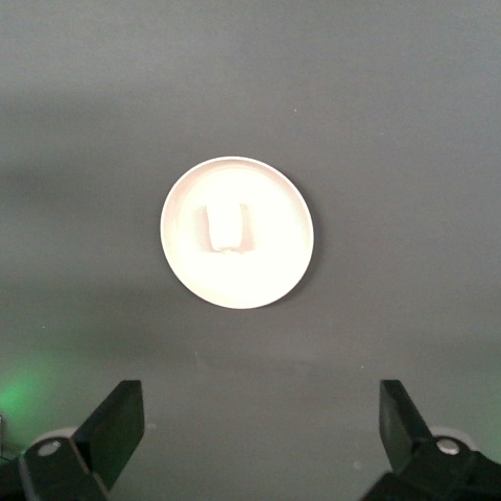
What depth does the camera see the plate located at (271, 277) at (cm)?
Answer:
52.5cm
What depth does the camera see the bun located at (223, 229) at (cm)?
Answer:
49.1cm
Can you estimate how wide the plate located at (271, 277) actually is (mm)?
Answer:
197mm
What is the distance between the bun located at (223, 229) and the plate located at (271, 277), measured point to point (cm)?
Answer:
9.0cm
